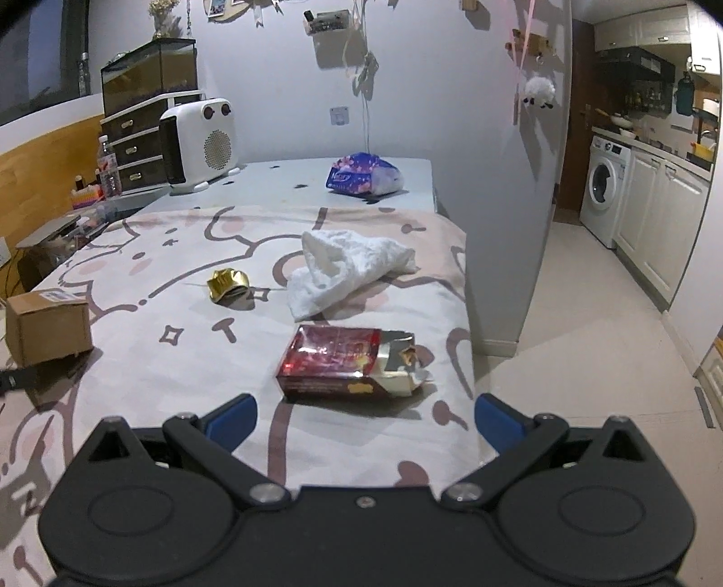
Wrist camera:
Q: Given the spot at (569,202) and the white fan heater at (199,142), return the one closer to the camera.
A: The white fan heater at (199,142), it seems.
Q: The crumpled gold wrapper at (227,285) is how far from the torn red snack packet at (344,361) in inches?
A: About 6.6 in, straight-line.
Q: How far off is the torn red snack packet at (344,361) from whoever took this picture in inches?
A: 8.7 in.
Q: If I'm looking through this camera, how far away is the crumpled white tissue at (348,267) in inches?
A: Around 11.7 in.
